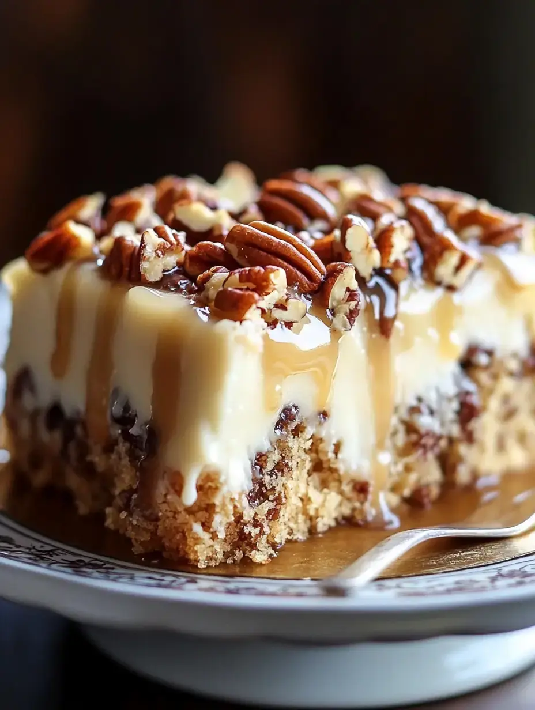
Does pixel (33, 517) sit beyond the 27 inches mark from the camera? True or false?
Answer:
false
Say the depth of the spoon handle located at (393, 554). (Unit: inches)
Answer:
~12.6 inches
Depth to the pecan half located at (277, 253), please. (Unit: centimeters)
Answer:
~33.7 centimeters
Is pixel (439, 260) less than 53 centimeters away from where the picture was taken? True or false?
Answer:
true
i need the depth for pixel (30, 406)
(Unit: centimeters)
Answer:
~38.4 centimeters
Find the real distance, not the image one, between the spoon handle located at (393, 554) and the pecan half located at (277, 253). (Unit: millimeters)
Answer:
~82 millimeters
